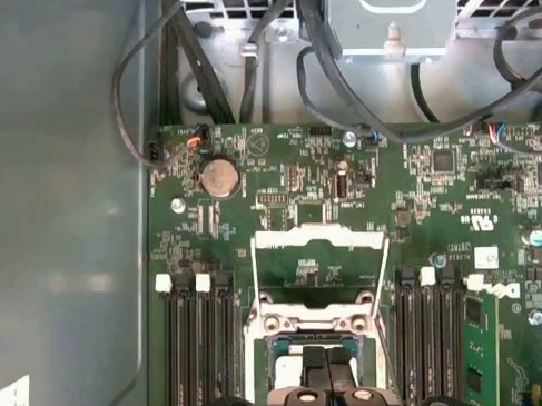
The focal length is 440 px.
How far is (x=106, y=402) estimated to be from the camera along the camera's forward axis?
19.9 cm

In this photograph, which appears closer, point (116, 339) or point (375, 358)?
point (116, 339)

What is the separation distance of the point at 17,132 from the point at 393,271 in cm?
18.4

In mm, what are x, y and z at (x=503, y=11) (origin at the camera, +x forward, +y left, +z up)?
(235, -130, 107)

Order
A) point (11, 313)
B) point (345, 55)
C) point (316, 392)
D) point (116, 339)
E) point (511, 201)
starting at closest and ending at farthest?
point (316, 392) < point (11, 313) < point (345, 55) < point (116, 339) < point (511, 201)

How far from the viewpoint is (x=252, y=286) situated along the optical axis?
0.794 feet

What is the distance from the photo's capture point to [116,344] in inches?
8.32

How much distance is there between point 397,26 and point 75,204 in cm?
14.0

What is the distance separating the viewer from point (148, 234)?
0.248 meters

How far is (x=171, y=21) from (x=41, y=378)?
0.193m

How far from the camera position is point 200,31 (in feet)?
0.860

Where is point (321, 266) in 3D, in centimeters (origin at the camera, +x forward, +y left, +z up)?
(24.0, -2.7, -3.4)

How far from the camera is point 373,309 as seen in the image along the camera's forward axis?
232mm

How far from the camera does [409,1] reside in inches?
6.27

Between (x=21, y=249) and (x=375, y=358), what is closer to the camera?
(x=21, y=249)

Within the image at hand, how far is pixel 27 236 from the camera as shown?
0.145m

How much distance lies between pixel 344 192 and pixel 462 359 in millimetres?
107

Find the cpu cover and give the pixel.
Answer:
(319, 233)
